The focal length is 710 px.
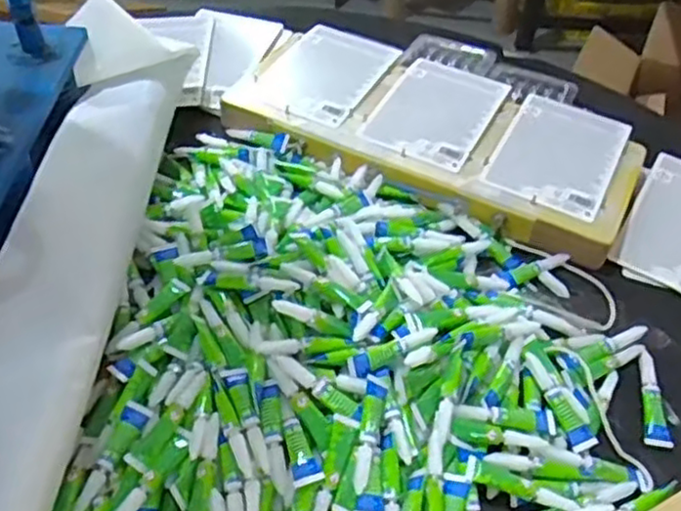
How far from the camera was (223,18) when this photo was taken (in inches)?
35.29

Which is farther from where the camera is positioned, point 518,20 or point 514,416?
point 518,20

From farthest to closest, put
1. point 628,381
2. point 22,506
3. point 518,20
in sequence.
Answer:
point 518,20
point 628,381
point 22,506

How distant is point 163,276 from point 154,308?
1.52 inches

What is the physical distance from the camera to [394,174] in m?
0.706

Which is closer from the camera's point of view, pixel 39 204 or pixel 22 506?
pixel 22 506

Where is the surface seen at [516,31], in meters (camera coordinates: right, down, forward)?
(0.616, -0.784, 2.494)

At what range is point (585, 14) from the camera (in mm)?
2489

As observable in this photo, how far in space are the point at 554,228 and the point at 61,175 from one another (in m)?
0.431

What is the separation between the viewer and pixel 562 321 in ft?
1.963

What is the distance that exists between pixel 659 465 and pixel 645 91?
1.367 meters

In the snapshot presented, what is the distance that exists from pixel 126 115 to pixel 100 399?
0.831ft

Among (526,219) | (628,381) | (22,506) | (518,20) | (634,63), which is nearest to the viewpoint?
(22,506)

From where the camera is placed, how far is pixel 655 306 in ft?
2.128

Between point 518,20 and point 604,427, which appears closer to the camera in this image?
point 604,427

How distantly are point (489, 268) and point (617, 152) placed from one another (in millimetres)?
187

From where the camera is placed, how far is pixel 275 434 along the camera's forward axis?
0.498 metres

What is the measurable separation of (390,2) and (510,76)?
5.584 feet

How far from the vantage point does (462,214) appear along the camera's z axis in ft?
2.258

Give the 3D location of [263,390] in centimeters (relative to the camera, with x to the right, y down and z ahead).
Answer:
(-5.6, 9.7, 51.6)

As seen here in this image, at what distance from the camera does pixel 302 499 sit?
1.581 ft

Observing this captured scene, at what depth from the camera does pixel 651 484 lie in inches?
20.63

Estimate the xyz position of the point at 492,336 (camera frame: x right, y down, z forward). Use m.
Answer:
(0.123, 0.066, 0.577)
